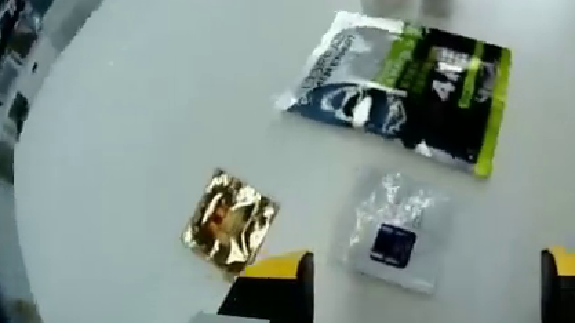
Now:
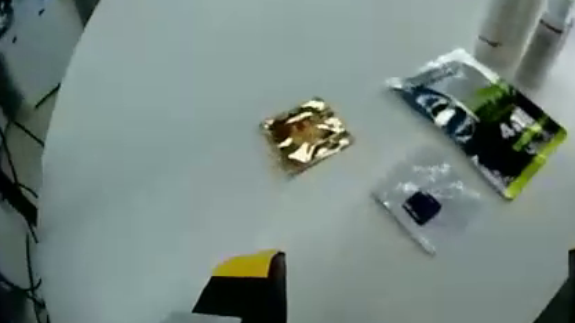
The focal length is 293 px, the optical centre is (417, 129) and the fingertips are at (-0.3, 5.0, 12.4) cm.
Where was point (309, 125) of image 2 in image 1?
[225, 213]
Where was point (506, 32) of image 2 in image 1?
out of view
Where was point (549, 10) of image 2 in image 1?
out of view
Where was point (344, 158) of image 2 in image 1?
[278, 231]
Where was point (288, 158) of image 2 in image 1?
[228, 265]
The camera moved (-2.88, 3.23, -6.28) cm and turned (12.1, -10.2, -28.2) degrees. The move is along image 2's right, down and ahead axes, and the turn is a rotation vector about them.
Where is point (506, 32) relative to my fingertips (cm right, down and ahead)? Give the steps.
Match in image 1: out of view, so can't triangulate
Depth by eye ≈ 30.5 cm
Right of the camera ≈ 10.0 cm
Down from the camera ≈ -10.9 cm
Offset = (right, down, depth) - fingertips = (10.0, -10.9, 30.5) - (-0.3, 5.0, 12.4) = (10.3, -15.9, 18.1) cm
Would the fingertips close on that exact spot? no
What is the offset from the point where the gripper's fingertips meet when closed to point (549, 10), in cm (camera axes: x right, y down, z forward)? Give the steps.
Match in image 1: out of view, so can't triangulate
Depth by eye ≈ 26.0 cm
Right of the camera ≈ 13.5 cm
Down from the camera ≈ -12.2 cm
Offset = (right, down, depth) - fingertips = (13.5, -12.2, 26.0) - (-0.3, 5.0, 12.4) = (13.8, -17.2, 13.6) cm
Would the fingertips close on that exact spot? no
